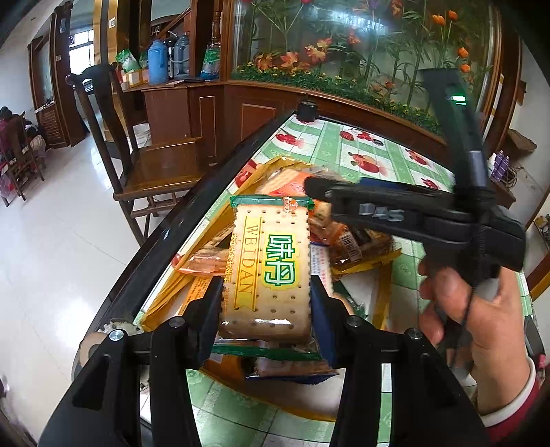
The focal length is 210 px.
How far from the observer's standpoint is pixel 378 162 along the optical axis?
45.8 cm

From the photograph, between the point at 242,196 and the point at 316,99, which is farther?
the point at 316,99

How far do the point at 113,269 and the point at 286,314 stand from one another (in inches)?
48.78

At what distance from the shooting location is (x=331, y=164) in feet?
1.33

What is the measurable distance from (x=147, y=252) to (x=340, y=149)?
44.6 centimetres

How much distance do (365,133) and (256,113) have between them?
88.5 cm

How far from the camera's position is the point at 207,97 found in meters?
1.16

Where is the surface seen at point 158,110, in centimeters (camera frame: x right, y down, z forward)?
(-81.0, -80.7, 118.5)

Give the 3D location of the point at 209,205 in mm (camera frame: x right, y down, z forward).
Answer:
(-85, -23, 267)

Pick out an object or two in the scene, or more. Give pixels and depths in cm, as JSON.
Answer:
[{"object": "wooden chair", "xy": [150, 161], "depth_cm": 82.9}, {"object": "green-labelled WEIDAN cracker pack", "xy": [270, 265], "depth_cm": 11.2}, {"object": "yellow bag", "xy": [161, 303], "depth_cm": 14.4}]

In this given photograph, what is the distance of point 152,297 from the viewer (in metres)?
0.17

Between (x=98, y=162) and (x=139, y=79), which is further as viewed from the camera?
(x=98, y=162)

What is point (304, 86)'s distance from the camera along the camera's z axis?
3.589ft

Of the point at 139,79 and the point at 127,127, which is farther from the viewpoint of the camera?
the point at 139,79

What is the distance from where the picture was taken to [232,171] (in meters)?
0.33

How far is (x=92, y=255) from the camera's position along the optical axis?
93.8cm

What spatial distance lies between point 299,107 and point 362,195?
57.2 cm

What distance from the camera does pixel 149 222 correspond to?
1.02m
